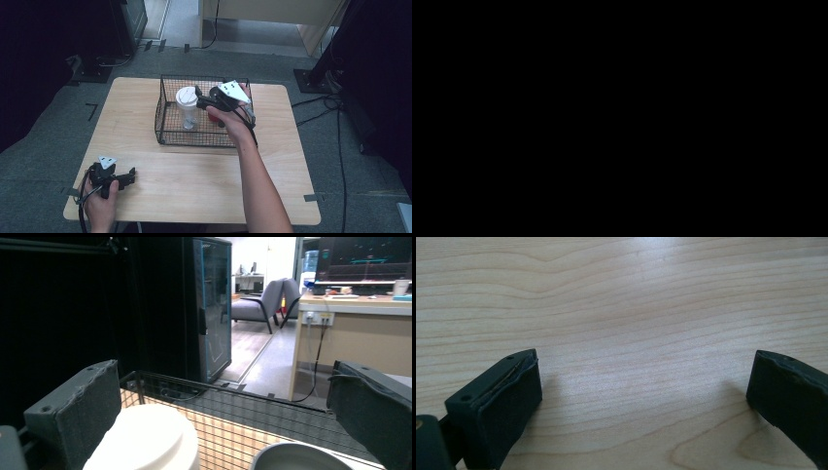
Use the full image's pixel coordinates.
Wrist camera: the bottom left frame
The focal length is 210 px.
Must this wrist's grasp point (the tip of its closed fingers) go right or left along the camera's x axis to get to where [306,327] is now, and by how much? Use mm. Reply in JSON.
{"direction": "right", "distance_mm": 626}

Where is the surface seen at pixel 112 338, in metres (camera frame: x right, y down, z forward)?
(-0.582, -0.093, 1.314)

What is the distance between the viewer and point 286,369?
2030 mm

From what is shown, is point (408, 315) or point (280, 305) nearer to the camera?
point (408, 315)

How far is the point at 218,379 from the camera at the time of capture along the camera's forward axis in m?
1.881

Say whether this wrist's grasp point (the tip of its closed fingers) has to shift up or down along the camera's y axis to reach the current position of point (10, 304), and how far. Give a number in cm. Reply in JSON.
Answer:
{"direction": "up", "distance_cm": 20.7}

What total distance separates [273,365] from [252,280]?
3229 millimetres

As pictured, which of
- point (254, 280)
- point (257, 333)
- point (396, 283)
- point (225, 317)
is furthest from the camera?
point (254, 280)

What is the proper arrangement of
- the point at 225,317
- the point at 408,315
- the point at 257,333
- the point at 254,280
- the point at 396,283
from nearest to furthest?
the point at 408,315, the point at 396,283, the point at 225,317, the point at 257,333, the point at 254,280

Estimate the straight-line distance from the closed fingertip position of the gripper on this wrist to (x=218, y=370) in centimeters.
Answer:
181.2

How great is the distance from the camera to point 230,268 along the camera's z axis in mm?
1772

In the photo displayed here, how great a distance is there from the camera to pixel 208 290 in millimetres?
1514

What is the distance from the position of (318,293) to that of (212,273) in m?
0.752

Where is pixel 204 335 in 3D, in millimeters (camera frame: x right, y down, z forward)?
(-7, -125, 1484)

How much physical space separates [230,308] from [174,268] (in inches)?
32.92

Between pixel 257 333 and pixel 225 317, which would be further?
pixel 257 333

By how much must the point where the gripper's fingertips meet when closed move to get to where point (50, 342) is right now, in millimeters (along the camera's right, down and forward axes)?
(-759, -60, 906)

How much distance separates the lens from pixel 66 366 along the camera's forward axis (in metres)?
1.100

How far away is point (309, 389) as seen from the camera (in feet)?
5.515

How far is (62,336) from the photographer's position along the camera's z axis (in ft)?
3.482

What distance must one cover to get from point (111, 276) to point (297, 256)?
410.3cm

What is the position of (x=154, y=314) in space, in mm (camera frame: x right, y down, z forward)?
(-335, -259, 1398)

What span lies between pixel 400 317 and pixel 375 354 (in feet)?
0.730

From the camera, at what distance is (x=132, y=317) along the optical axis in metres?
1.397

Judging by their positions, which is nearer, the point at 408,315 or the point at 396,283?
the point at 408,315

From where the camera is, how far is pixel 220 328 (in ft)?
5.883

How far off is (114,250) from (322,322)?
1.268 metres
